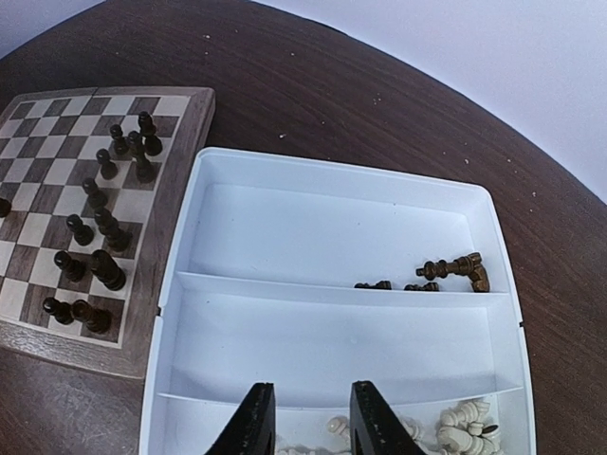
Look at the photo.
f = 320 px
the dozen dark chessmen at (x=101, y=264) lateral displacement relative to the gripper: 128 mm to the left
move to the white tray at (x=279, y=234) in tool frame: 26 mm to the left, 25 mm down, 173 mm forward
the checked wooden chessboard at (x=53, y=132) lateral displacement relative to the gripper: 267 mm to the left
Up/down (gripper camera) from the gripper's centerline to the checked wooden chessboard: up
